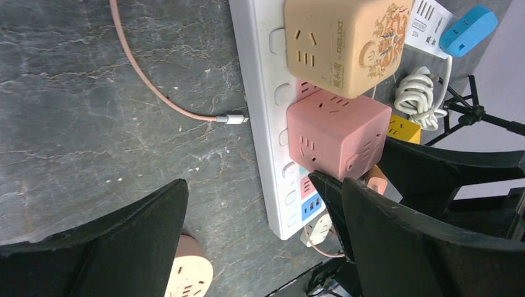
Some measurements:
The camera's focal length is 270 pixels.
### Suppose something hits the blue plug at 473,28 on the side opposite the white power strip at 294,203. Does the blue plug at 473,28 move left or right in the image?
left

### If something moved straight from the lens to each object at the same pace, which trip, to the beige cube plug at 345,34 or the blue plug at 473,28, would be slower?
the blue plug

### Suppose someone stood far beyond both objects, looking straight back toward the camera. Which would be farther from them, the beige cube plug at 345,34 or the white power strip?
the beige cube plug

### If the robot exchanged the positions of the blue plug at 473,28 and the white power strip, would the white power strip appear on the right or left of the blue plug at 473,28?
right

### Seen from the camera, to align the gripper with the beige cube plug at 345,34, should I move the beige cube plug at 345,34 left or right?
left

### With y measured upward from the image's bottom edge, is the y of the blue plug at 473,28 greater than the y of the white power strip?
yes

